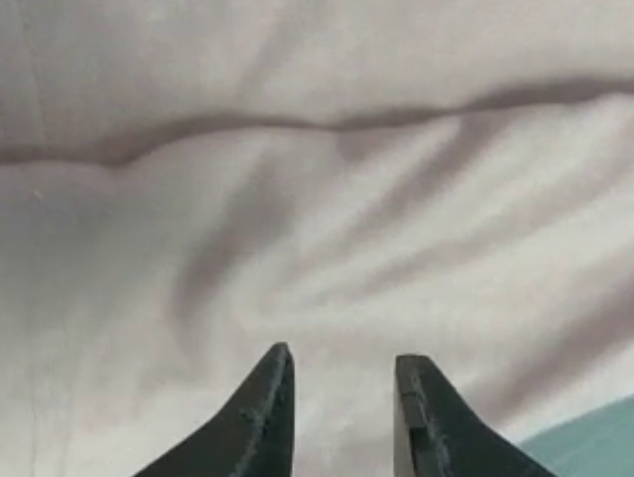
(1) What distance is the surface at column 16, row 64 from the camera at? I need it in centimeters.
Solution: The depth is 14.1 cm.
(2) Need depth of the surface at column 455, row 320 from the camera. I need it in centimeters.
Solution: Maybe 22.0 cm.
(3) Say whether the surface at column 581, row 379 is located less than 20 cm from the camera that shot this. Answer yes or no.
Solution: No.
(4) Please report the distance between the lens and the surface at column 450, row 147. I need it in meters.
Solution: It's about 0.191 m away.
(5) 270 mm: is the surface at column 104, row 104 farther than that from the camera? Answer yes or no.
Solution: No.
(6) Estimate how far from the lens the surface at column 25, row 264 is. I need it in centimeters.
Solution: About 15.9 cm from the camera.
